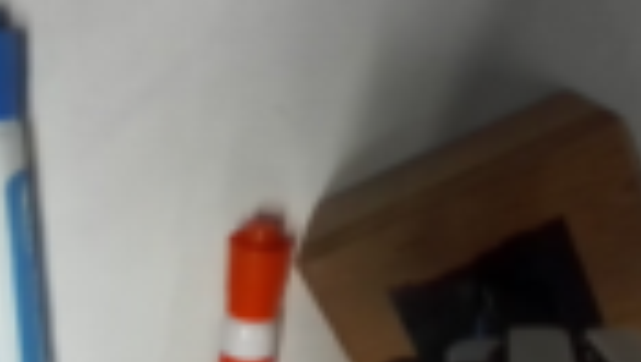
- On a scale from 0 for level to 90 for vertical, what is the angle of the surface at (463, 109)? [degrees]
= 0
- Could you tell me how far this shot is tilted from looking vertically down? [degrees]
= 15
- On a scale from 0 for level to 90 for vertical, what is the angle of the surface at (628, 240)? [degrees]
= 4
